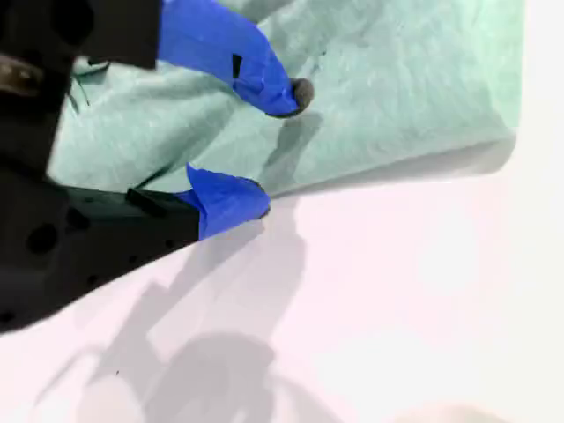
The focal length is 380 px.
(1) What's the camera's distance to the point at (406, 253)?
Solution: 13.1 cm
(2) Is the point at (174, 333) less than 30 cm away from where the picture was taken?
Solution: yes
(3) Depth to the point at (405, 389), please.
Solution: 11.9 cm
